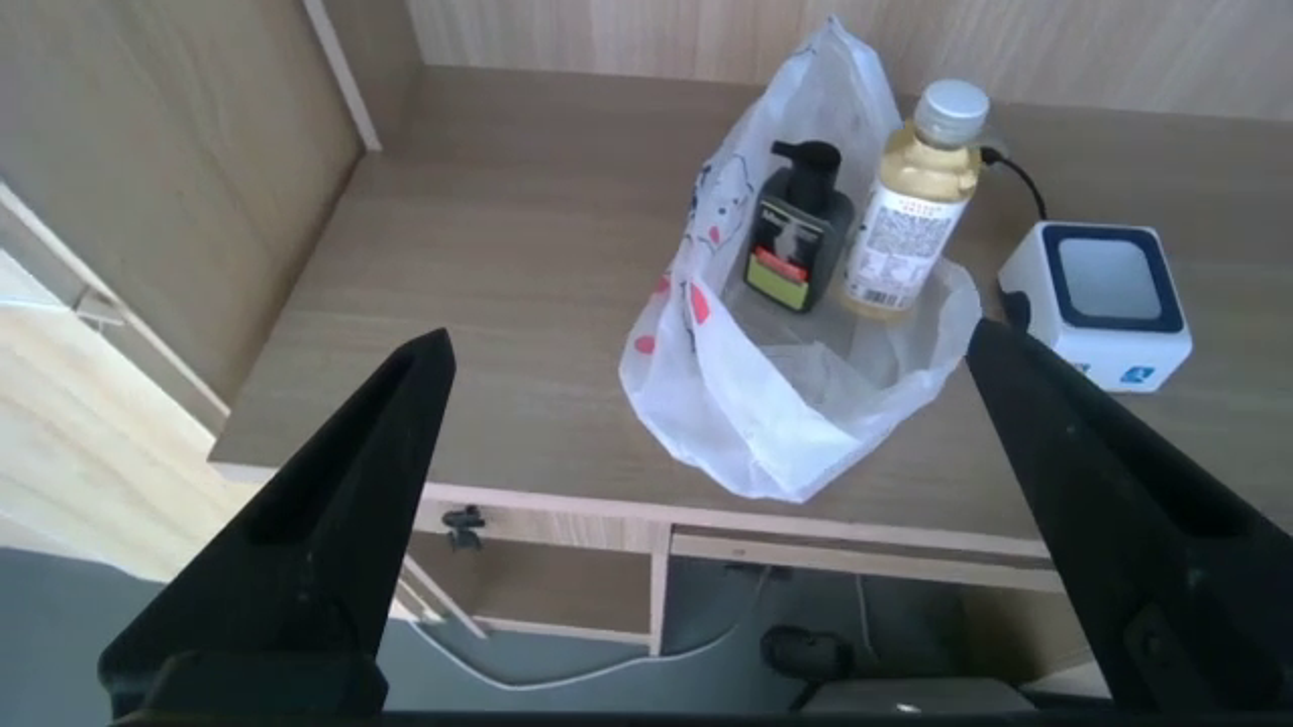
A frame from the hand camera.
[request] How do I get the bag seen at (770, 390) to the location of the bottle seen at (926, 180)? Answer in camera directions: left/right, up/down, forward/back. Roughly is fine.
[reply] 10 centimetres right, 13 centimetres up, 3 centimetres forward.
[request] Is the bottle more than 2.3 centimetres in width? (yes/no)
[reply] Yes.
